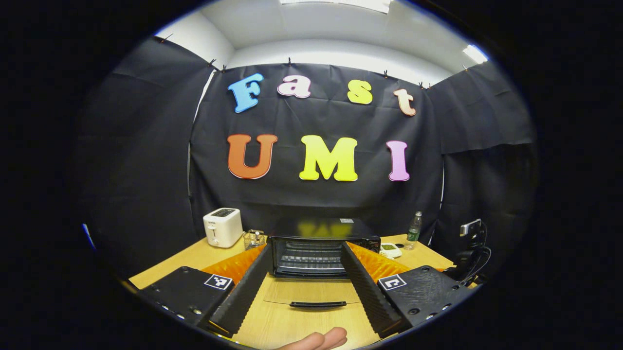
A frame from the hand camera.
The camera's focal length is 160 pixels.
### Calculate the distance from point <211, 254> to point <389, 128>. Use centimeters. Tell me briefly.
The direct distance between point <211, 254> and point <389, 128> works out to 116.9 cm.

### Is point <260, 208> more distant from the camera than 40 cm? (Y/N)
Y.

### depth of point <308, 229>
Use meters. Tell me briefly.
Point <308, 229> is at a depth of 0.442 m.

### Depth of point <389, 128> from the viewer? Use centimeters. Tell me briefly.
Point <389, 128> sits 82.5 cm from the camera.

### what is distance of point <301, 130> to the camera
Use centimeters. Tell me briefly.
Point <301, 130> lies at roughly 82.0 cm from the camera.

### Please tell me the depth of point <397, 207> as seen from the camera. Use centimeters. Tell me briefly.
Measured from the camera, point <397, 207> is 80.7 cm away.

